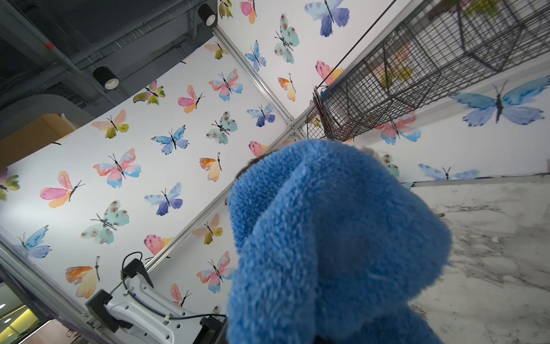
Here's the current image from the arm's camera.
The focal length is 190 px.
Of point (x=156, y=95) and point (x=467, y=113), the one sitting further away is point (x=156, y=95).
Point (x=319, y=39) appears at a camera distance of 56.9 cm.
Along the depth axis, point (x=92, y=50) lies beyond point (x=53, y=232) by 120.0 cm.
Ranking point (x=418, y=114) and point (x=131, y=240) by depth, the farther comes out as point (x=131, y=240).
The distance separating point (x=418, y=114) and point (x=319, y=39) is roughly 33.9 cm.
